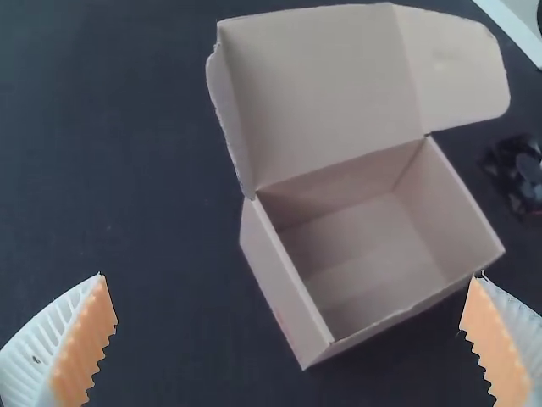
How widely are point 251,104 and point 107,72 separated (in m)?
0.267

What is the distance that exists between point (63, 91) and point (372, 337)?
1.380 feet

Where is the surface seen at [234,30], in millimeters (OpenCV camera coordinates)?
(-41, -126, 303)

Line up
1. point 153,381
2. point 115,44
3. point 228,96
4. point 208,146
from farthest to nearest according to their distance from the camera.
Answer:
1. point 115,44
2. point 208,146
3. point 153,381
4. point 228,96

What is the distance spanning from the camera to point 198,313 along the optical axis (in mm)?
371

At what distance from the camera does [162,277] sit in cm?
38.0

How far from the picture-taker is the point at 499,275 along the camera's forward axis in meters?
0.444

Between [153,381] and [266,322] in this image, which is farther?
[266,322]

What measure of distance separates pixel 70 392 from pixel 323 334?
212 mm

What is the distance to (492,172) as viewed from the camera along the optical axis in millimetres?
514

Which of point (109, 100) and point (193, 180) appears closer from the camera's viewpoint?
point (193, 180)

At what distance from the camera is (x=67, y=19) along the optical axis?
52.8 cm

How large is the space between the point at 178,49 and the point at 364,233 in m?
0.312

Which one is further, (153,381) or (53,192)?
(53,192)

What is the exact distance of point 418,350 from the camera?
388 millimetres

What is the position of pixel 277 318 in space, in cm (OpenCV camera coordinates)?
(-1.2, 8.7, 37.6)

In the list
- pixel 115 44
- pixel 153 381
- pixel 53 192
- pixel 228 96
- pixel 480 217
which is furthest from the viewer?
pixel 115 44

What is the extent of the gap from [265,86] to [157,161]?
166 mm

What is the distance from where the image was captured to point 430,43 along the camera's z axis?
359 mm

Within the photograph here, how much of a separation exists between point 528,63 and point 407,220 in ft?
1.502

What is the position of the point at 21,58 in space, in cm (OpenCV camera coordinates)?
(-35.5, -20.2, 48.0)

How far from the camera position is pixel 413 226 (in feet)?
1.468

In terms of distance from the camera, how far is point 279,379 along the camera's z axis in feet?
1.167
